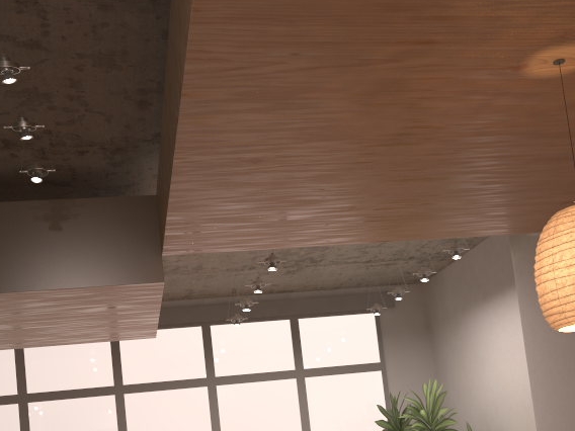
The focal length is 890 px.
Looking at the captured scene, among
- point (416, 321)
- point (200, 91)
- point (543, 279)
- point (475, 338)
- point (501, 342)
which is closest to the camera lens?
point (543, 279)

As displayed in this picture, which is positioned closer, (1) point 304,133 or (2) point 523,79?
(2) point 523,79

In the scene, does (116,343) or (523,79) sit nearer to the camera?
(523,79)

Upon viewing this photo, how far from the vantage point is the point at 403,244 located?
870 centimetres

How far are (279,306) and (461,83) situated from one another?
6.82m

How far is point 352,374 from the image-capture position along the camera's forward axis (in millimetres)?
10200

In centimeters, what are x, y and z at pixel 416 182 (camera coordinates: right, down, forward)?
(69, -17, 483)

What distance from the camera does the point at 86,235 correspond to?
18.7 ft

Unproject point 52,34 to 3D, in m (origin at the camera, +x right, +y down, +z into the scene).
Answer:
(-1.05, -0.79, 4.21)

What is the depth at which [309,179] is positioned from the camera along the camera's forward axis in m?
4.60

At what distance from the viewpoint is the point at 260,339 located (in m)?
10.1

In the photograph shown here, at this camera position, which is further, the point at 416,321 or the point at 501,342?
the point at 416,321

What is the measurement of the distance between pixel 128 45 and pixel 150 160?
1525 mm

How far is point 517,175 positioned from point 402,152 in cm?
89

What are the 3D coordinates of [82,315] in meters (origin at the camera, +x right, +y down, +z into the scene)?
(-1.47, 0.71, 6.40)

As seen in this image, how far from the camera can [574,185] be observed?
17.1 feet

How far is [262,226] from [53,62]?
152cm

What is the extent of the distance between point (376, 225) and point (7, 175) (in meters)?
2.35

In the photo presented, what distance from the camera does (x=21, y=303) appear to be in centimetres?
581

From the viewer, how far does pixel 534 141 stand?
14.4 feet

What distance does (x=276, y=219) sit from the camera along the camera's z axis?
5.21m

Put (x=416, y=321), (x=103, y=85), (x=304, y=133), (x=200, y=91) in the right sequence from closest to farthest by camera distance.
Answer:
1. (x=200, y=91)
2. (x=304, y=133)
3. (x=103, y=85)
4. (x=416, y=321)

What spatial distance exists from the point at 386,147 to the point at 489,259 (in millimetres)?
4819
